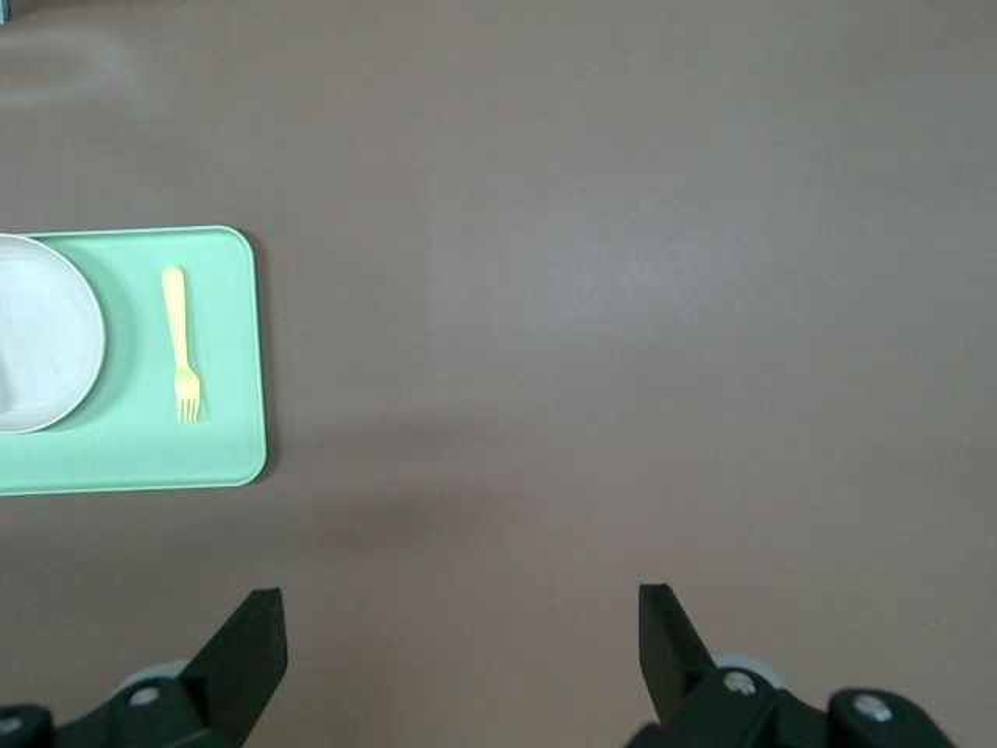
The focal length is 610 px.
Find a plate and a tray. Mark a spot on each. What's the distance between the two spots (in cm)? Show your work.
Plate: pixel (50, 310), depth: about 61.0 cm
Tray: pixel (122, 443), depth: about 62.1 cm
Gap in the image plane: about 15.2 cm
Depth gap = 62.1 - 61.0 = 1.1 cm
Distance = sqrt(gap in the image plane^2 + depth gap^2) = sqrt(15.2^2 + 1.1^2) = 15.2 cm
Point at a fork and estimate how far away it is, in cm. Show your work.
Position in the image: (175, 289)
Edge pixels: (173, 266), (191, 421)
Size in pixels = sqrt((191 - 173)^2 + (421 - 266)^2) = 156 px
Real size: about 15.9 cm
Depth = focal length * real size / size in pixels = 610 * 15.9 / 156 = 62.2 cm
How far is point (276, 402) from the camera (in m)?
0.621
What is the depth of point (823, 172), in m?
0.603
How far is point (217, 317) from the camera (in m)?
0.614
